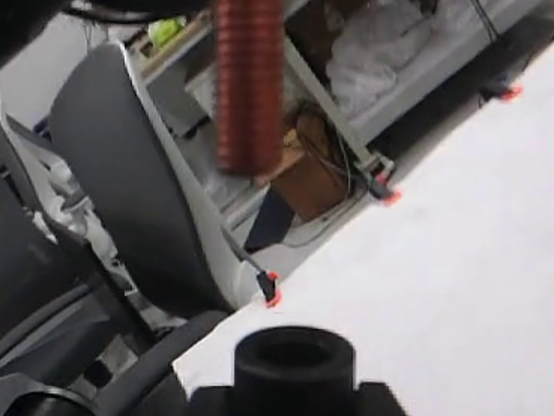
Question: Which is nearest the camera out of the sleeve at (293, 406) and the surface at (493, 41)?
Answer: the sleeve at (293, 406)

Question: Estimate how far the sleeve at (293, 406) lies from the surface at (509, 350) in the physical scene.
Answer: 38.6 cm

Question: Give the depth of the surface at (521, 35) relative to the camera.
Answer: 245.8 cm

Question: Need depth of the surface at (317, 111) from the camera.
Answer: 251.1 cm

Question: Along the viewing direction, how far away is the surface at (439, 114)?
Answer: 244.8 cm

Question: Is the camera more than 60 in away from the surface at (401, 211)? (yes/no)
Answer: no

